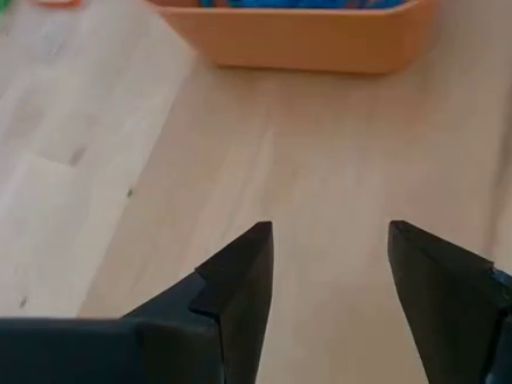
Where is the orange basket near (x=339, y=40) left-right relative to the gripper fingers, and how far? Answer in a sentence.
It comes to 11 mm to the right.
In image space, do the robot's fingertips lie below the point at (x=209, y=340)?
No.
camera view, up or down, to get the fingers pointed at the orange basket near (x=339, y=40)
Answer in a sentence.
It's up.
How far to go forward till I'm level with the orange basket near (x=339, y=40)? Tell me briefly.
Around 91 mm to go.
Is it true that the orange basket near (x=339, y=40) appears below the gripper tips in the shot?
No.
